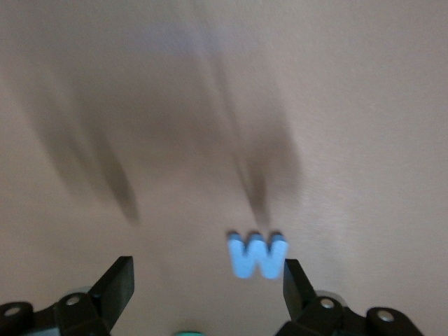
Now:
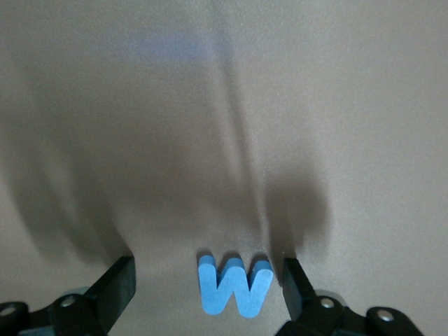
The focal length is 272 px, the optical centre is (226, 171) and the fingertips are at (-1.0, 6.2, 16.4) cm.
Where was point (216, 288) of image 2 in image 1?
[243, 258]
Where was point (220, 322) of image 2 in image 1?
[249, 284]
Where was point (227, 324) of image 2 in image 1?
[254, 285]
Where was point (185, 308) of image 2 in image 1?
[221, 274]
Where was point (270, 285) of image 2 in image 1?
[285, 252]
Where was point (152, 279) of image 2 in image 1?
[192, 253]
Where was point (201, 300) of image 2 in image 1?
[232, 268]
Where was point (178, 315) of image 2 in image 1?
[216, 280]
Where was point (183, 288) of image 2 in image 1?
[217, 258]
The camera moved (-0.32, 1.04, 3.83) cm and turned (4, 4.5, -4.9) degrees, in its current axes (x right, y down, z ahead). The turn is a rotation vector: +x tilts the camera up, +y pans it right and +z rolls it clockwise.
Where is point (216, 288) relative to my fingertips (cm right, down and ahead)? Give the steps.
In image 1: (243, 258)
Lens distortion: small, but the shift is too small to rely on once the turn is undone
Estimated depth: about 13.9 cm
Right of the camera = (x - centre x) * depth / focal length = (216 - 226) * 13.9 / 272 = -0.5 cm
Down from the camera = (y - centre y) * depth / focal length = (288 - 171) * 13.9 / 272 = 6.0 cm
From the fingertips = (right, down, depth) - fingertips = (-0.5, 6.0, 13.9) - (-1.0, 6.2, 16.4) = (0.5, -0.2, -2.5) cm
Between the fingers? yes
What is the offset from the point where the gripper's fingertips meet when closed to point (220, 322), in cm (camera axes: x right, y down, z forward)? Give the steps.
In image 1: (249, 284)
Lens distortion: small
With the camera's turn undone = (249, 284) rotated by (-4, -4.5, 4.9) degrees = (217, 307)
Disparity in y = 307 - 322 = -15 px
Pixels from centre = 307 - 171 = 136 px
Depth = (focal length * move down - pixels from centre * move ahead) / disparity = (272 * 1.04 - 136 * 3.83) / (-15) = (282.88 - 520.88) / (-15) = -238 / (-15) = 15.9 cm
Right of the camera = (x - centre x) * depth / focal length = (220 - 226) * 15.9 / 272 = -0.4 cm
Down from the camera = (y - centre y) * depth / focal length = (322 - 171) * 15.9 / 272 = 8.8 cm
From the fingertips = (right, down, depth) - fingertips = (-0.4, 8.8, 15.9) - (-1.0, 6.2, 16.4) = (0.6, 2.6, -0.5) cm
Between the fingers? no
